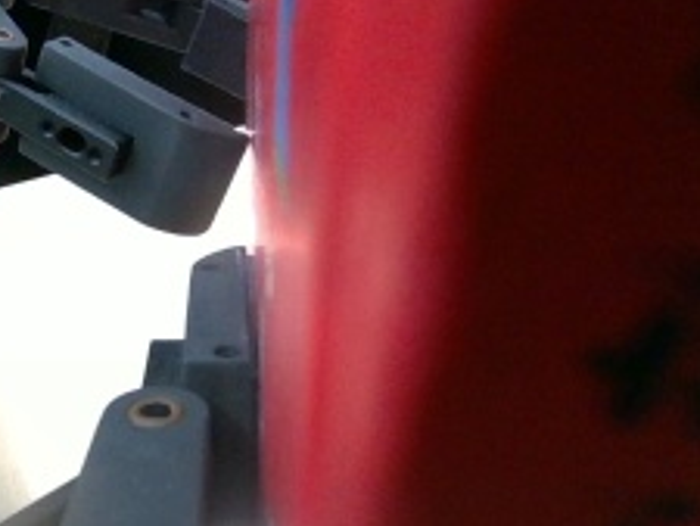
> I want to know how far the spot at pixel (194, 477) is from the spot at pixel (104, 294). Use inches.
12.5
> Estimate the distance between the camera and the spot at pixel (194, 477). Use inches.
2.5
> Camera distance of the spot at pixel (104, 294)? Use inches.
14.1
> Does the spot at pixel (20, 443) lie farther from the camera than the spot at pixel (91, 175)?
yes
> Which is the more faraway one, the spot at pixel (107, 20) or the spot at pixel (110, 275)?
spot at pixel (110, 275)
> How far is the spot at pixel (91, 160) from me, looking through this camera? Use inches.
4.8
